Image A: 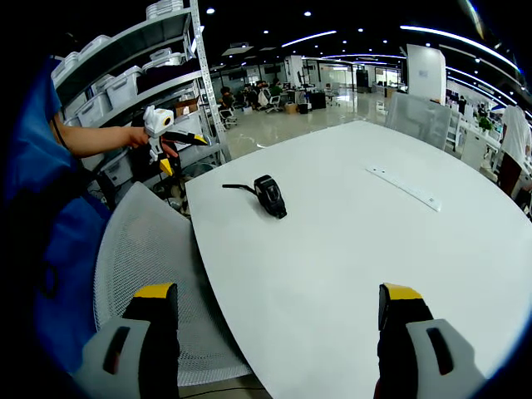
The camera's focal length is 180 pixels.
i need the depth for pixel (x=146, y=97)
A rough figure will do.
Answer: I'd estimate 718 mm.
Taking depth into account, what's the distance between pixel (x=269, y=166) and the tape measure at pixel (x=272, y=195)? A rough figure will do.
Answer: It comes to 266 mm.
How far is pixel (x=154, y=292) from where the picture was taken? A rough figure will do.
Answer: Close to 76 mm.
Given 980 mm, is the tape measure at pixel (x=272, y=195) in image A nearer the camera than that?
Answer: Yes.
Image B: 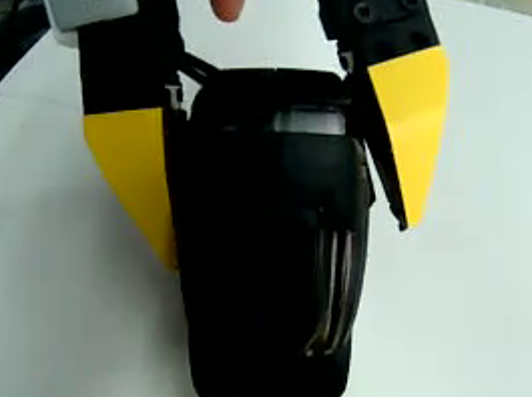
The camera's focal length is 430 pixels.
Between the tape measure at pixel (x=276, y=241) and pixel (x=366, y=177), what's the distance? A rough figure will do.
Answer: Approximately 26 mm.
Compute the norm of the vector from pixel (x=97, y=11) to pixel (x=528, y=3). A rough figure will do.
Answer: ~4166 mm
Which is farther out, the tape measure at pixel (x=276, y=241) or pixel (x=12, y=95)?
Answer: I think pixel (x=12, y=95).
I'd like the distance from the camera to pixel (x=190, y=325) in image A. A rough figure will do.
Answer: Roughly 222 mm from the viewpoint.
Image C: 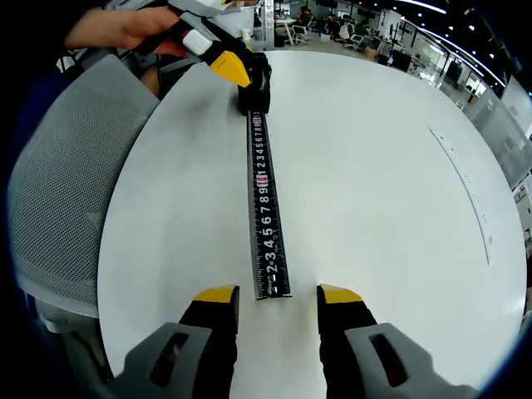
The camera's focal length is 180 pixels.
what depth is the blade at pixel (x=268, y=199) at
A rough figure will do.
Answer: Its depth is about 153 mm.
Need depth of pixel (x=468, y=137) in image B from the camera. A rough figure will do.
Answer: It's roughly 229 mm from the lens.
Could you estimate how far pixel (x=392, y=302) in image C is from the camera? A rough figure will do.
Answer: It's about 117 mm away.
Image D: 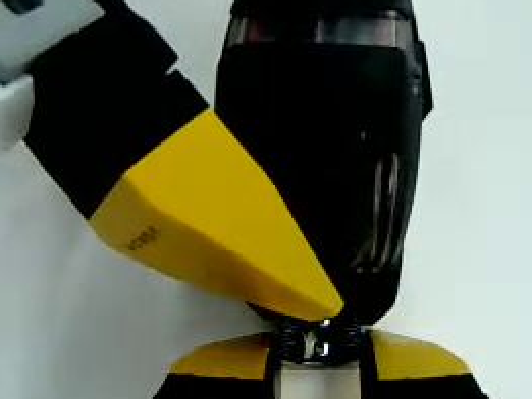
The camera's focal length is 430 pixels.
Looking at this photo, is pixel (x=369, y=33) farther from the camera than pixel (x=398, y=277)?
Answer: No.
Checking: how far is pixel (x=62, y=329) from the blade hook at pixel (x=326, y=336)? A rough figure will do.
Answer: Somewhere around 95 mm.
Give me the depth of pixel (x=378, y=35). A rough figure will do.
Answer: It's 77 mm away.
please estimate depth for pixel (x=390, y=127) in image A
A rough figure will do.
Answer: 917 mm.
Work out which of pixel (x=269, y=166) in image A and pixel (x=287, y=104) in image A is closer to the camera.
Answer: Pixel (x=269, y=166) in image A is in front.
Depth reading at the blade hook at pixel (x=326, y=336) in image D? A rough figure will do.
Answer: 114 mm or so.
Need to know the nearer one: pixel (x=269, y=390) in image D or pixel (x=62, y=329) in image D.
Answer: Going with pixel (x=269, y=390) in image D.
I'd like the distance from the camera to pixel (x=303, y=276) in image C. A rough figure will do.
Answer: Estimated at 136 mm.
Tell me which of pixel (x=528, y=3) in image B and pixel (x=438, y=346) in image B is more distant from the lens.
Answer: That's pixel (x=528, y=3) in image B.
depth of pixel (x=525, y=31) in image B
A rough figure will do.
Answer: Roughly 377 mm.
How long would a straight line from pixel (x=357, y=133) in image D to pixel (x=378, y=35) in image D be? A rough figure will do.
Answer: About 20 mm.
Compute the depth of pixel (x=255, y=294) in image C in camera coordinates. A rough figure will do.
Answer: It's roughly 129 mm from the lens.
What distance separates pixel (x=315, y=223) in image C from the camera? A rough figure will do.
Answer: Roughly 157 mm.
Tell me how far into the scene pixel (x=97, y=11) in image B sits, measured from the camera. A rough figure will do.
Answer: I'd say 91 mm.
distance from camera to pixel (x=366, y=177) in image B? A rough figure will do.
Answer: The camera is 95 mm from pixel (x=366, y=177) in image B.
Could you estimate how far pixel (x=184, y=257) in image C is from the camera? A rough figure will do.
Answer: About 143 mm from the camera.
